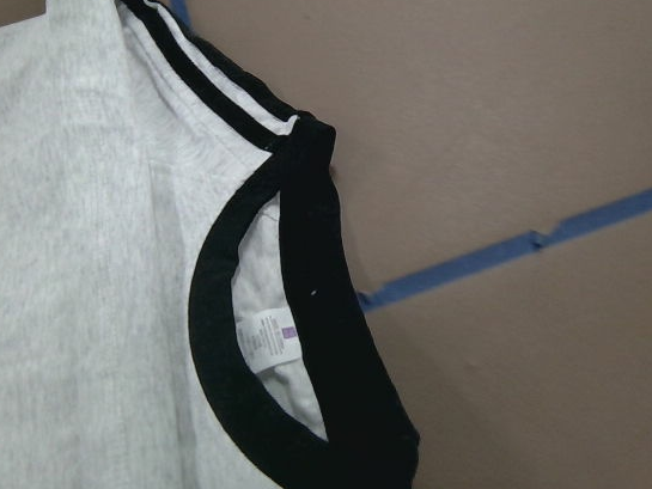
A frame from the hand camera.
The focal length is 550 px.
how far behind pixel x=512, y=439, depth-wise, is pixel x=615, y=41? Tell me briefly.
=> Measured from the camera, pixel x=615, y=41 sits behind pixel x=512, y=439 by 7.0 cm.
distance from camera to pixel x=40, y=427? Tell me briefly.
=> The range from the camera to pixel x=40, y=427 is 23.3 cm.
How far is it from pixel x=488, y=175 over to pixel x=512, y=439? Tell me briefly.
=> Straight-line distance, pixel x=488, y=175 to pixel x=512, y=439: 11.6 cm.
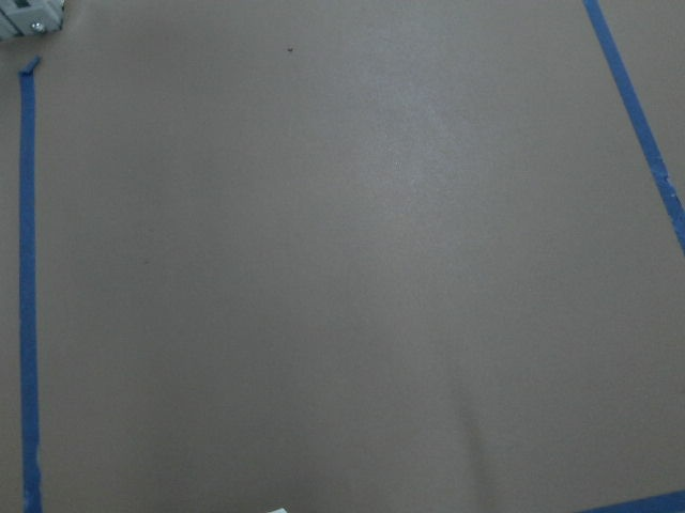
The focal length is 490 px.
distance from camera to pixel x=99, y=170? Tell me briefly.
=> The range from the camera to pixel x=99, y=170 is 32.9 cm.
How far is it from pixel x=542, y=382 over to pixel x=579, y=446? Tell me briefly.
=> Straight-line distance, pixel x=542, y=382 to pixel x=579, y=446: 4.0 cm.
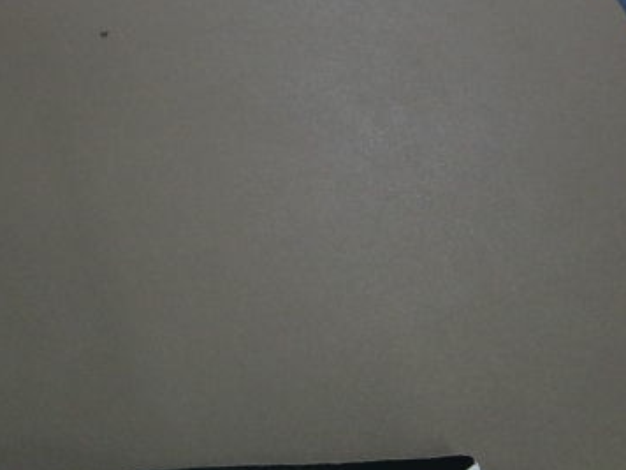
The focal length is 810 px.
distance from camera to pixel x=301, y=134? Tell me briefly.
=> The range from the camera to pixel x=301, y=134 is 32.2 cm.
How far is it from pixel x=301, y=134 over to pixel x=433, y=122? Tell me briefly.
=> Straight-line distance, pixel x=301, y=134 to pixel x=433, y=122: 5.3 cm.
